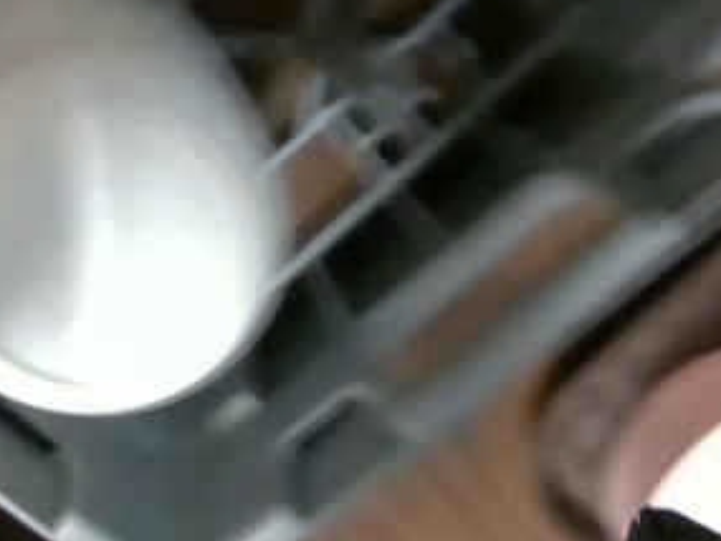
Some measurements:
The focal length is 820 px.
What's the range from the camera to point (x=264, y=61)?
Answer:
23.2 cm
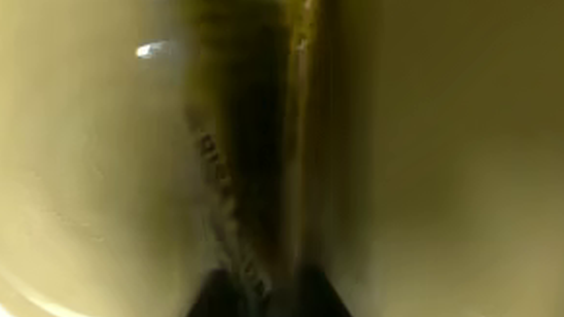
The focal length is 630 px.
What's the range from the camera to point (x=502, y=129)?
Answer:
11.4 cm
